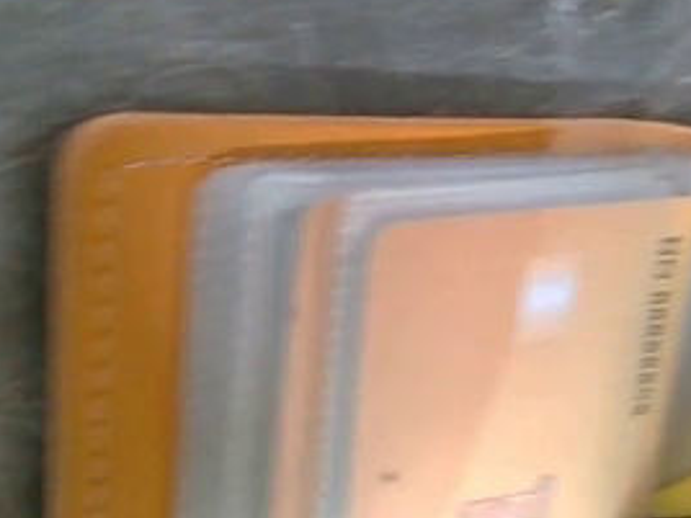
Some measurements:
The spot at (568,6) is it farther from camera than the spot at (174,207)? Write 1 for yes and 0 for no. 1
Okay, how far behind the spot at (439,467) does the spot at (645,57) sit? 2.0 cm
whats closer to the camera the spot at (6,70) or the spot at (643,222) the spot at (6,70)
